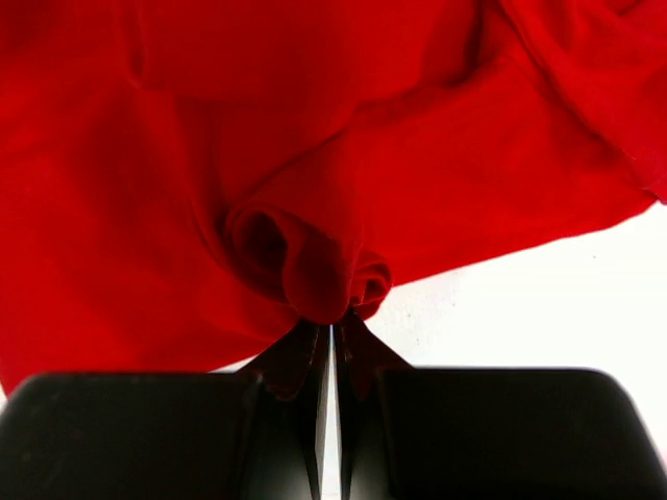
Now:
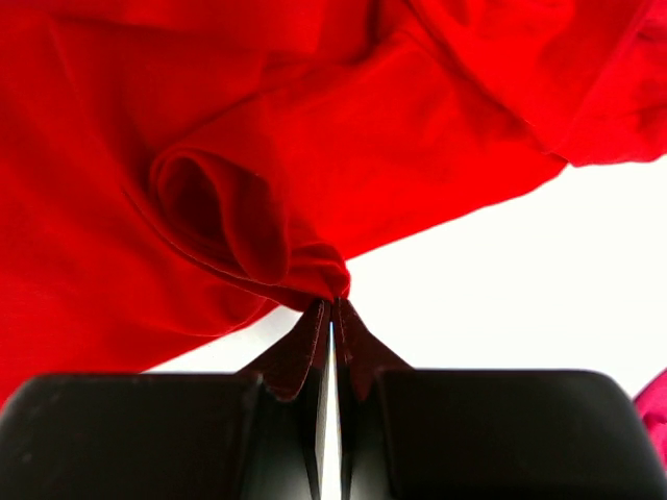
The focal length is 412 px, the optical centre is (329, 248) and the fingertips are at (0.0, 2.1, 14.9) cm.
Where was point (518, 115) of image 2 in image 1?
[617, 146]
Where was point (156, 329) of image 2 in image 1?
[227, 332]
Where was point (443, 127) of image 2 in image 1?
[533, 152]
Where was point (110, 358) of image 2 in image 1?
[180, 353]
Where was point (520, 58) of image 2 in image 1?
[623, 87]
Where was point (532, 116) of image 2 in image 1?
[631, 147]
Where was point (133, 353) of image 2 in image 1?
[203, 351]
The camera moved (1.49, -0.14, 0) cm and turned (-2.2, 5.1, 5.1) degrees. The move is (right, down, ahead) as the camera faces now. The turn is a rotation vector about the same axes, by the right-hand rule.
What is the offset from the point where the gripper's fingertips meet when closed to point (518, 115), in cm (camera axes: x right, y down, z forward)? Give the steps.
In image 1: (617, 146)
Lens distortion: small
Without the rotation = (617, 146) rotated by (2.2, -5.1, -5.1) degrees = (558, 112)
Parallax in x = 558 - 518 = 40 px
Pixels from centre = 558 - 329 = 229 px
Depth = (focal length * move right - pixels from centre * move ahead) / parallax = (412 * 1.49 - 229 * 0) / 40 = (613.88 - 0) / 40 = 613.88 / 40 = 15.3 cm
Right of the camera = (x - centre x) * depth / focal length = (518 - 329) * 15.3 / 412 = 7.0 cm
Down from the camera = (y - centre y) * depth / focal length = (115 - 248) * 15.3 / 412 = -4.9 cm
Offset = (right, down, depth) - fingertips = (7.0, -4.9, 15.3) - (0.0, 2.1, 14.9) = (7.0, -7.0, 0.4) cm
Between the fingers? no
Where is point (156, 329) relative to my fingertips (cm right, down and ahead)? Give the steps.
In image 1: (227, 332)
Lens distortion: small
Without the rotation = (227, 332) rotated by (2.2, -5.1, -5.1) degrees = (195, 328)
Parallax in x = 195 - 156 = 39 px
Pixels from centre = 195 - 329 = -134 px
Depth = (focal length * move right - pixels from centre * move ahead) / parallax = (412 * 1.49 - (-134) * 0) / 39 = (613.88 - 0) / 39 = 613.88 / 39 = 15.7 cm
Right of the camera = (x - centre x) * depth / focal length = (156 - 329) * 15.7 / 412 = -6.6 cm
Down from the camera = (y - centre y) * depth / focal length = (329 - 248) * 15.7 / 412 = 3.1 cm
Offset = (right, down, depth) - fingertips = (-6.6, 3.1, 15.7) - (0.0, 2.1, 14.9) = (-6.6, 1.0, 0.8) cm
Between the fingers? no
